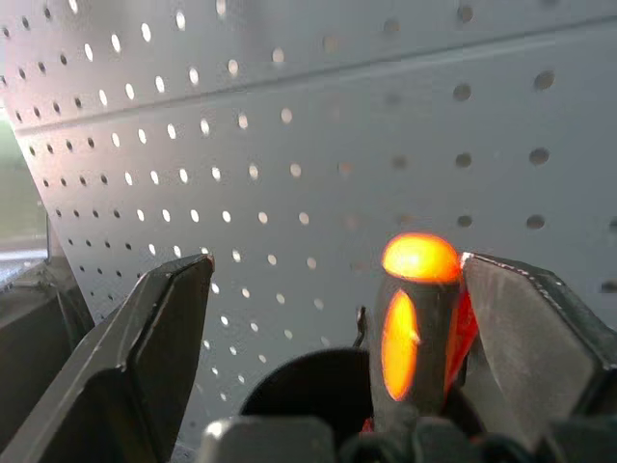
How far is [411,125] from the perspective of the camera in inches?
6.31

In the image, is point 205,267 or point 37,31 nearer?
point 205,267

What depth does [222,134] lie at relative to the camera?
207 millimetres

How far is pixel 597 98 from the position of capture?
0.422 ft

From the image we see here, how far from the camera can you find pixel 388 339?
0.11m

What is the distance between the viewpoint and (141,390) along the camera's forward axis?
0.06 metres

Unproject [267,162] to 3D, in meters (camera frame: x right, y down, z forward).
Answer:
(-0.021, -0.037, 0.200)

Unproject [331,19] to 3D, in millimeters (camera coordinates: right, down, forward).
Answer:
(10, -90, 158)

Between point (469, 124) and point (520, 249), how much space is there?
2.23 inches

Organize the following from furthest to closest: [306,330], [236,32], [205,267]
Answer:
[306,330] → [236,32] → [205,267]

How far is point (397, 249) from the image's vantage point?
108mm

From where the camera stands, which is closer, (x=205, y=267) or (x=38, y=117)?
(x=205, y=267)

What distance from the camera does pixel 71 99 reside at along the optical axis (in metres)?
0.24

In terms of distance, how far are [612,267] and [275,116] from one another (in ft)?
0.52

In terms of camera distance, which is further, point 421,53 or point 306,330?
point 306,330

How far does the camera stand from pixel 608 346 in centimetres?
6.2

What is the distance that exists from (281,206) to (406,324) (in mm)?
118

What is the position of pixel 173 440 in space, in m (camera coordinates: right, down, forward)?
(-0.026, 0.040, 0.073)

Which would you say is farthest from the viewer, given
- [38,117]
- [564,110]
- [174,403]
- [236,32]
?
[38,117]

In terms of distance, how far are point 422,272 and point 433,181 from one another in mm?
77

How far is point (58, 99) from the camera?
9.87 inches
